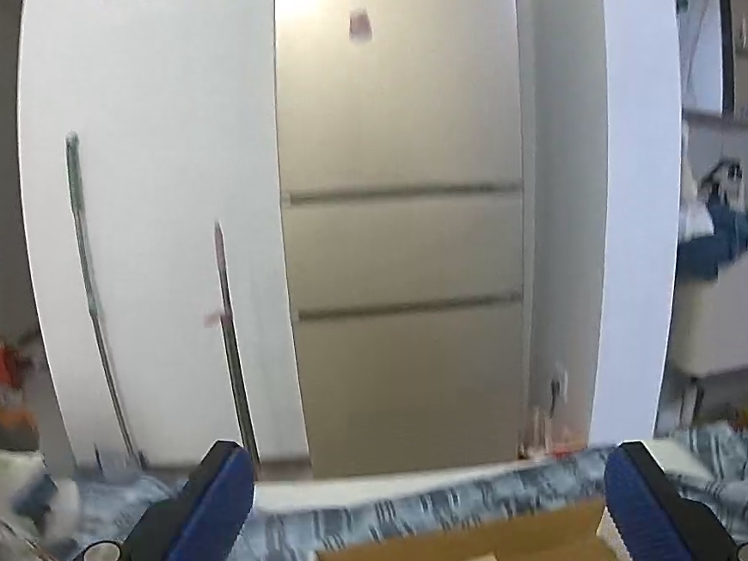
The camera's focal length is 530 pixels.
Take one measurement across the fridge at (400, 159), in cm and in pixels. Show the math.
Real size ≈ 51.8 cm
Edges: (278, 164), (521, 156)
Apparent size = √((521 − 278)² + (164 − 156)²) = 243 px
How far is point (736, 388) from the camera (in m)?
2.022
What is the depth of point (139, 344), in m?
1.523
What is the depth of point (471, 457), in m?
1.267
